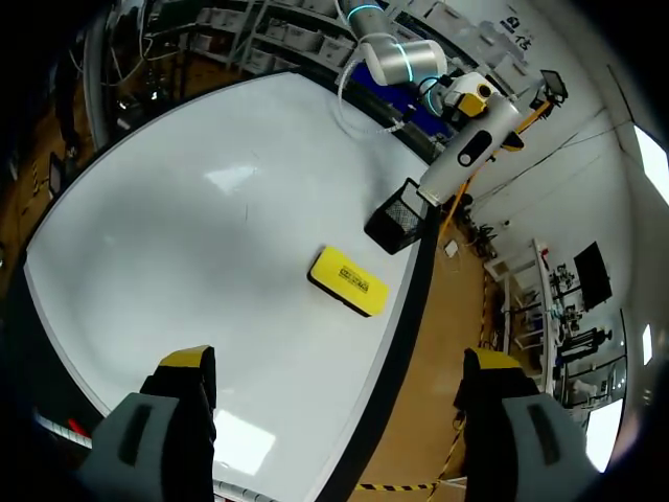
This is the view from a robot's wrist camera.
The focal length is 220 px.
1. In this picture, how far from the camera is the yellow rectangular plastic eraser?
around 28.2cm
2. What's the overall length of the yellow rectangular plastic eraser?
around 11.1cm
